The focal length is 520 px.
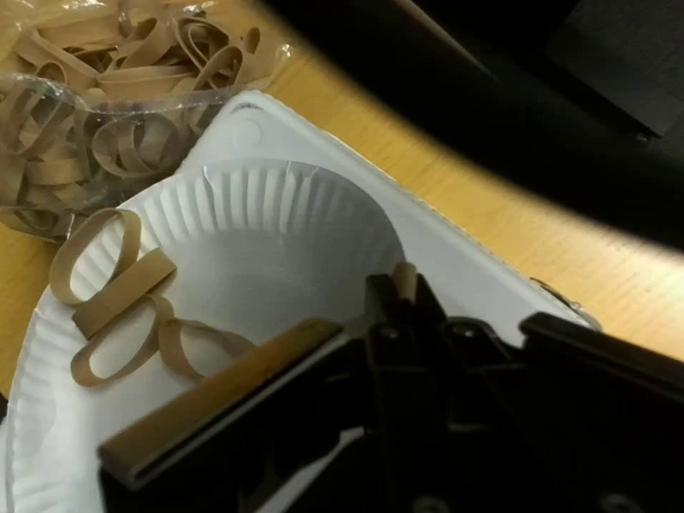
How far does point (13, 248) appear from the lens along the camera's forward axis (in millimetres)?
424

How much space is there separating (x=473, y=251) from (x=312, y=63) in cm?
22.2

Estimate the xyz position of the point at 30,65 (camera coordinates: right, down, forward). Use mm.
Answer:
(-171, -105, 277)

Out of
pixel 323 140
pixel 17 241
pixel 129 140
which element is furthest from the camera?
pixel 17 241

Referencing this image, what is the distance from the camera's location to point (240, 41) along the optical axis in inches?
10.87

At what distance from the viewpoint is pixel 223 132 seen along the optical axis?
230 millimetres

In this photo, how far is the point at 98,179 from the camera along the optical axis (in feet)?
0.90

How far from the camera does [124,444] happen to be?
0.09 m

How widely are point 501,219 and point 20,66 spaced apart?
313 millimetres

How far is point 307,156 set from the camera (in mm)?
229

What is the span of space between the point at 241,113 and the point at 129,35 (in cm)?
12.2

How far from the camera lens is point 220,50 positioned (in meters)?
0.28

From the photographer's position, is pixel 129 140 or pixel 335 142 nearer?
pixel 335 142

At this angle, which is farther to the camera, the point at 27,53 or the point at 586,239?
the point at 586,239

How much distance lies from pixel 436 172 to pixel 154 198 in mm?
219

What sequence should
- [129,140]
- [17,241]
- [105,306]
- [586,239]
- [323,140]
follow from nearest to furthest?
[105,306], [323,140], [129,140], [586,239], [17,241]

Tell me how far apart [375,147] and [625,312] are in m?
0.21

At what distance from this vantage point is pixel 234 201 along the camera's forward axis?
8.46 inches

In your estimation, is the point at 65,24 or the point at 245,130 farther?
the point at 65,24

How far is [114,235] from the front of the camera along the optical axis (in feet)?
0.70

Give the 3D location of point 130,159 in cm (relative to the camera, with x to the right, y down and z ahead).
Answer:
(-11.2, -5.1, 26.9)

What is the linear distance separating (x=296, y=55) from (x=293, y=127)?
0.18m

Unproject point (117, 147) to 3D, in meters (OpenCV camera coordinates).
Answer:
(-0.118, -0.057, 0.267)
